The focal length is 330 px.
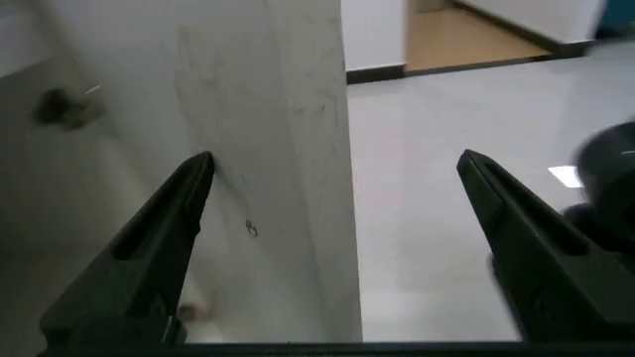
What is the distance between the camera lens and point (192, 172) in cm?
10.5

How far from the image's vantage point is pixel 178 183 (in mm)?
101
